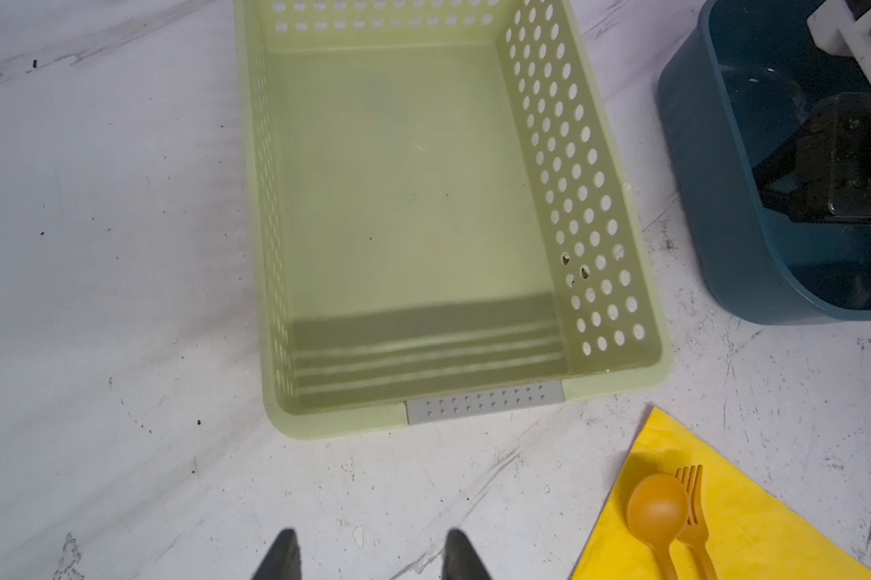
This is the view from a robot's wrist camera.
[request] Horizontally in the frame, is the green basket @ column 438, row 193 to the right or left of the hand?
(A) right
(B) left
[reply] (A)
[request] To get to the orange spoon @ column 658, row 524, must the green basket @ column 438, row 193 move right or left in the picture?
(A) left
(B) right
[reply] (B)
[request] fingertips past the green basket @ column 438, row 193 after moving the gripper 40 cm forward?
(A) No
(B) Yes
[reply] (B)
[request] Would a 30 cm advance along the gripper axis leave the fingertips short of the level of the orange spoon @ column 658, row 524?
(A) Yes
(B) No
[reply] (B)
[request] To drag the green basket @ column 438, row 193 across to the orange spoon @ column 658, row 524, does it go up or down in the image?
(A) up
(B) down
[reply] (B)
